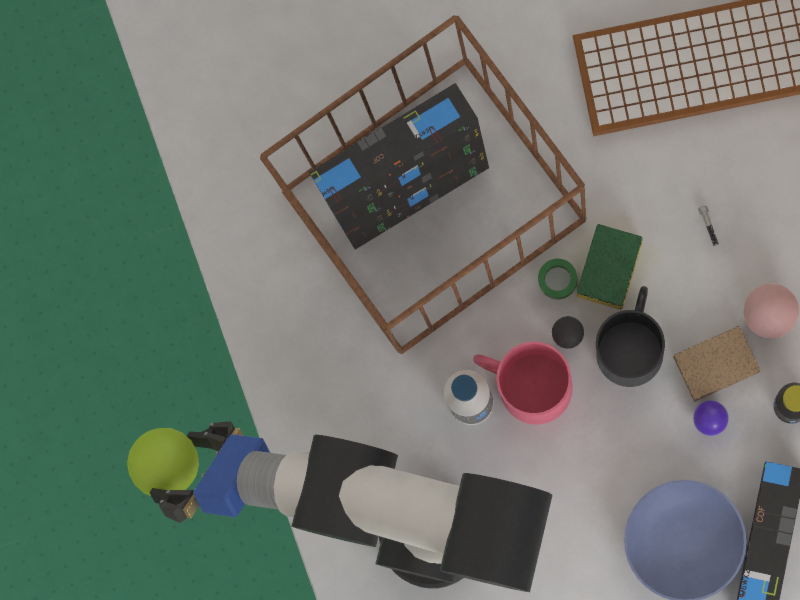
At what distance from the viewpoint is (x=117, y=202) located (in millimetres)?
4095

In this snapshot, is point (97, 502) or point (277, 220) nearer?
point (277, 220)

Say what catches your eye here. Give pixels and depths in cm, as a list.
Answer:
- mug (532, 381): 320.0 cm

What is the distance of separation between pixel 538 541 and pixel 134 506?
143.5cm

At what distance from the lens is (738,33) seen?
323.1 centimetres

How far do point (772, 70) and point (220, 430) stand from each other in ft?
2.699

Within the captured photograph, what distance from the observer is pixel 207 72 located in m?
3.295

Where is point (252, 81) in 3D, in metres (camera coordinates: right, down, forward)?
(-0.186, -0.276, 3.289)

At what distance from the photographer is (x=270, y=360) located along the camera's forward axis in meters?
3.234

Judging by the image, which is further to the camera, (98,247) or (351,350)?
(98,247)

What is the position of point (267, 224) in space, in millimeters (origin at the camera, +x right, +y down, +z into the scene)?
(-166, -95, 3260)

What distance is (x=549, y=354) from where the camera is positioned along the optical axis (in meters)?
3.172

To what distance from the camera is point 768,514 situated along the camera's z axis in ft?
10.234

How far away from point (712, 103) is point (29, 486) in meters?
1.369

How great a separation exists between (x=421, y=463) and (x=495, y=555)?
54.2cm

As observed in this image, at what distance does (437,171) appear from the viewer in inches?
122.08

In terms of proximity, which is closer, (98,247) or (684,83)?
(684,83)

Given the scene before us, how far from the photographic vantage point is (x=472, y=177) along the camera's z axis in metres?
3.242
